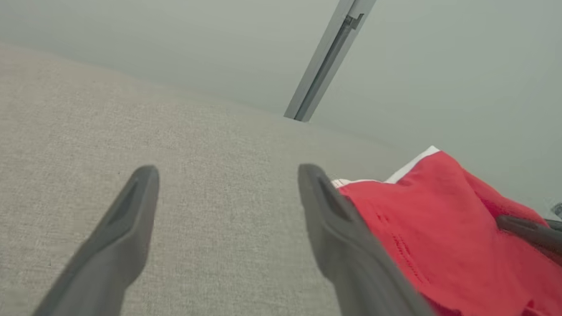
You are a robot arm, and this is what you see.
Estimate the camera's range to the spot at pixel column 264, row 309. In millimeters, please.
About 209 millimeters

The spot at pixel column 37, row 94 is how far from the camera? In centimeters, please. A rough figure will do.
About 28 centimeters

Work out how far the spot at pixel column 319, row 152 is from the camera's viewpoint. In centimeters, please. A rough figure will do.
About 40 centimeters

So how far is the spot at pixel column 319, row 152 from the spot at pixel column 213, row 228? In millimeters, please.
About 192 millimeters

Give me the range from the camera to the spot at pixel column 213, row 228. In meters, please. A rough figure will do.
About 0.24 meters

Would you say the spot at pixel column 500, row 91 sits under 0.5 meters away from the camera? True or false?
False

